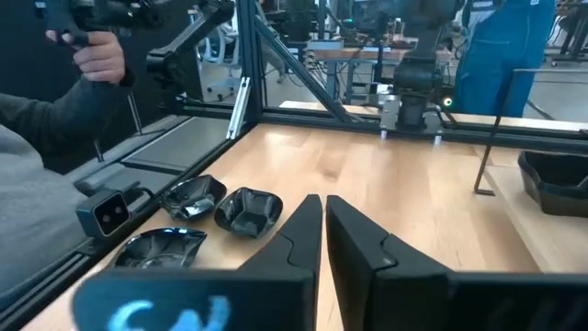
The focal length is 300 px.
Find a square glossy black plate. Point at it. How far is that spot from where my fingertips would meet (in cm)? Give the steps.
Where the fingertips would meet: at (321, 214), depth ~ 10.9 cm
Square glossy black plate: at (248, 211), depth ~ 39.1 cm
Forward = object depth - fingertip depth = 39.1 - 10.9 = 28.2 cm
Right of the fingertips ~ -6.8 cm
Down from the fingertips ~ 4.5 cm
Distance = sqrt(forward**2 + right**2 + down**2) = sqrt(28.2**2 + (-6.8)**2 + 4.5**2) = 29.4 cm
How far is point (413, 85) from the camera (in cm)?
58.3
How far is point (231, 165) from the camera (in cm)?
54.1
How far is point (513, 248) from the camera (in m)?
0.35
